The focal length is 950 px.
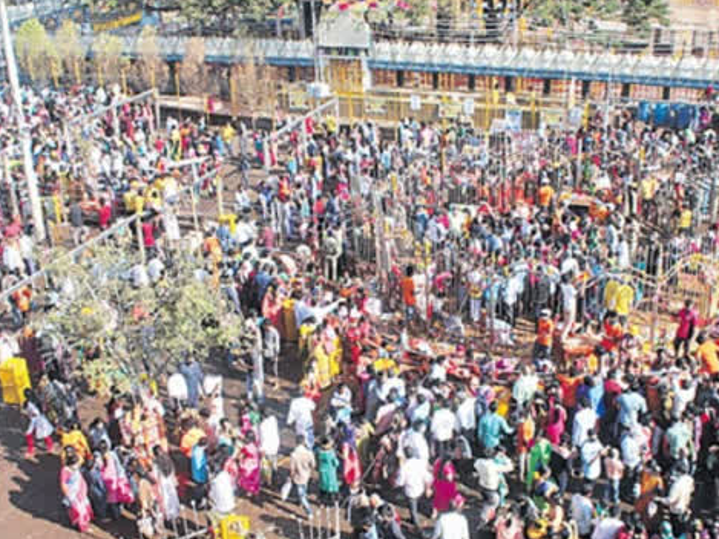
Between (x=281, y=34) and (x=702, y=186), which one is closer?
(x=702, y=186)

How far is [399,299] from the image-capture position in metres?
17.9

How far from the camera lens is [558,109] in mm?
29017

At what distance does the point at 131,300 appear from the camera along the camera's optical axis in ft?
44.8

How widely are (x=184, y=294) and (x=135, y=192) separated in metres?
10.1

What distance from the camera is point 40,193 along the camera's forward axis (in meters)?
24.2

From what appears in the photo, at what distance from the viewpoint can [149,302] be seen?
13.4 metres

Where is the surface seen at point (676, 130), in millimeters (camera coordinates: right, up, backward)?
(9305, 4065, -27836)

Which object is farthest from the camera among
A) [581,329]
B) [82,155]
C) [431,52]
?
[431,52]

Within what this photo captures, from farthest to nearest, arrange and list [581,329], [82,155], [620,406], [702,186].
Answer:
[82,155] > [702,186] > [581,329] > [620,406]

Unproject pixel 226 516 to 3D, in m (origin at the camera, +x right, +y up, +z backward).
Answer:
(-1.56, -2.89, -11.09)

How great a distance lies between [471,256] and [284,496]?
6.54m

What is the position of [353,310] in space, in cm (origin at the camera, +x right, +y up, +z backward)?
(-10, -70, -1634)

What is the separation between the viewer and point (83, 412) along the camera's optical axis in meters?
15.4

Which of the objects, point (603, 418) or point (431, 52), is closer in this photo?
point (603, 418)

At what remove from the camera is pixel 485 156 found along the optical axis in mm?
22899

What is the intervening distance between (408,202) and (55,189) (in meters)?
9.44

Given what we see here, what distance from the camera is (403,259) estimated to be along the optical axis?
1915cm

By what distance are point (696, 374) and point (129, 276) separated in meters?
8.82

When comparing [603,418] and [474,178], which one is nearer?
[603,418]

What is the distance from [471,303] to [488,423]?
15.0 ft

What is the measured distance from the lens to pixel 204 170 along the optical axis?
26023mm

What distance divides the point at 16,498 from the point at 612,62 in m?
23.9
